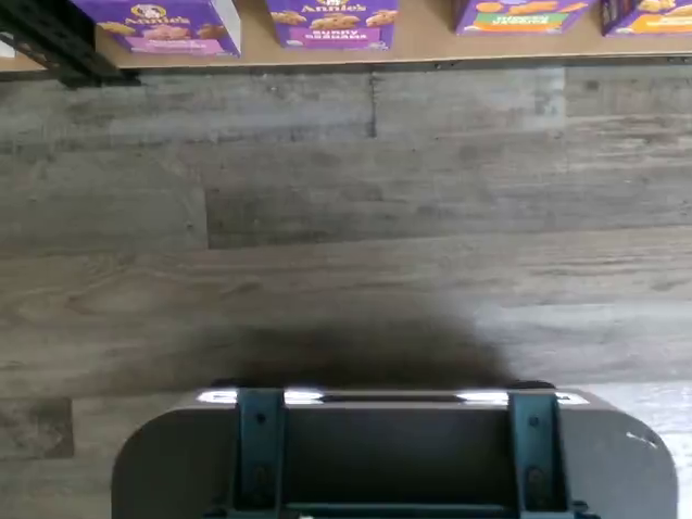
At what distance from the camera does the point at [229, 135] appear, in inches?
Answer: 36.0 inches.
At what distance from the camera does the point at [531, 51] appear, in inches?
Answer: 33.1 inches.
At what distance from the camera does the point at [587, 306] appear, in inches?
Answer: 35.5 inches.
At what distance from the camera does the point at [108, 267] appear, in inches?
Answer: 36.0 inches.
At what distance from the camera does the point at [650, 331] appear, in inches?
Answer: 35.5 inches.
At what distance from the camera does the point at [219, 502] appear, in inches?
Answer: 22.1 inches.
